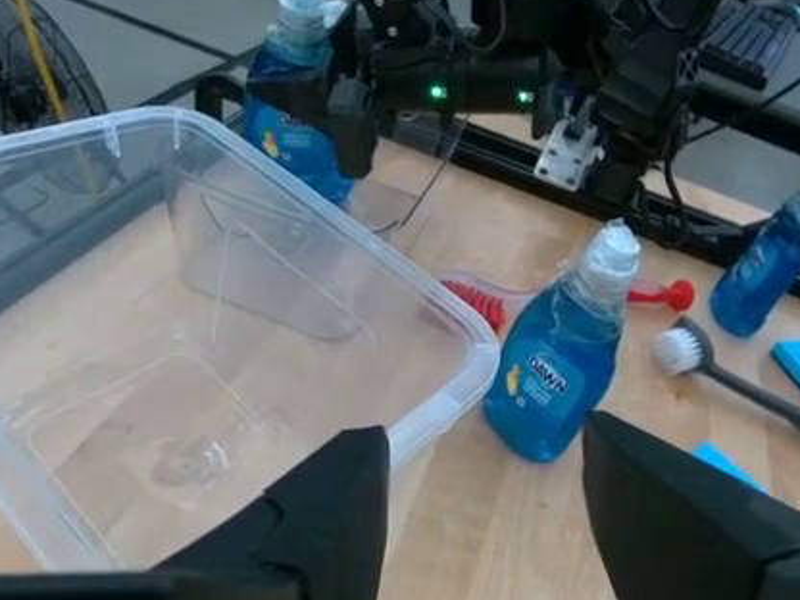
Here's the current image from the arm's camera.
If the red brush at x=495, y=300 were moved to the other side of the blue dish-soap bottle at x=293, y=50, which way would it travel in the picture, left or right?
left
From the camera, which is not to the right of the other, the grey brush at x=681, y=349 or the red brush at x=495, y=300?
the red brush
Suppose a haze effect is added that grows stronger toward the bottom of the picture; which of the grey brush at x=681, y=349 or the blue dish-soap bottle at x=293, y=50 looks hazier?
the grey brush
Which side of the image centre has room free of the grey brush at x=681, y=349, left or right?
left
